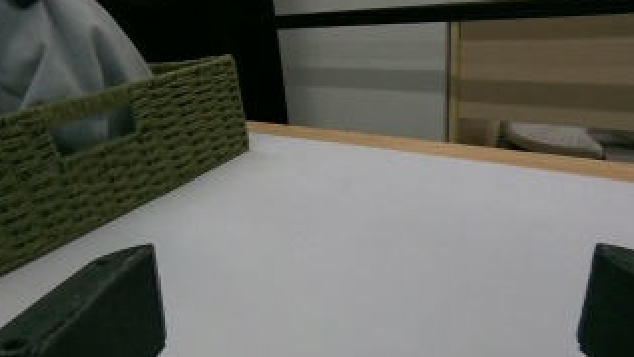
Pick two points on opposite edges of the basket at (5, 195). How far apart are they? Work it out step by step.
True size ≈ 11.6 cm
Edge pixels: (30, 108), (89, 229)
Apparent size = sqrt((89 - 30)^2 + (229 - 108)^2) = 135 px
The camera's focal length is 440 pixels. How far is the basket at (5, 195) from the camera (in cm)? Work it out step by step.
Distance from the camera = focal length * true size / apparent size = 440 * 11.6 / 135 = 37.8 cm
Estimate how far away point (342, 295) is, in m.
0.293
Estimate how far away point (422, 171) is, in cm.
45.3
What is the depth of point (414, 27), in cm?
146.2
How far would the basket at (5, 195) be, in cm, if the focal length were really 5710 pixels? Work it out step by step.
Distance from the camera = focal length * true size / apparent size = 5710 * 11.6 / 135 = 490.6 cm
